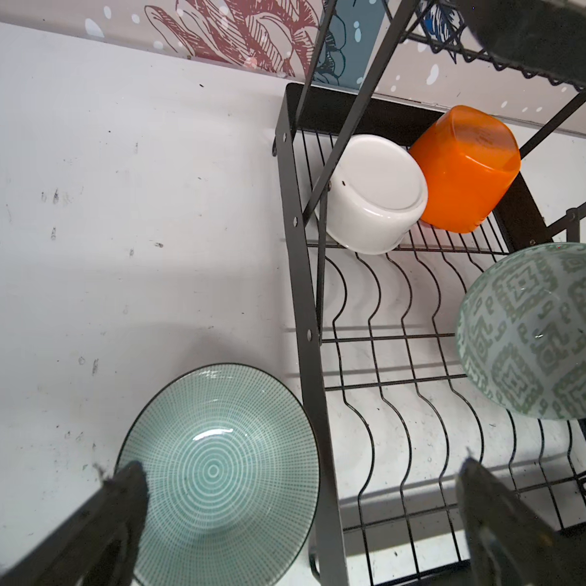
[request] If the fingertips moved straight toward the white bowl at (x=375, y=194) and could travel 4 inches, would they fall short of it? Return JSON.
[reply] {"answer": true}
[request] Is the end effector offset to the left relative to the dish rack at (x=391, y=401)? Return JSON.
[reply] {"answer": true}
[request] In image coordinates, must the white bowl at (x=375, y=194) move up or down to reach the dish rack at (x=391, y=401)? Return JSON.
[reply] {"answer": "down"}
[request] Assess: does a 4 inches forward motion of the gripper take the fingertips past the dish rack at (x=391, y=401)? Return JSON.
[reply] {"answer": false}
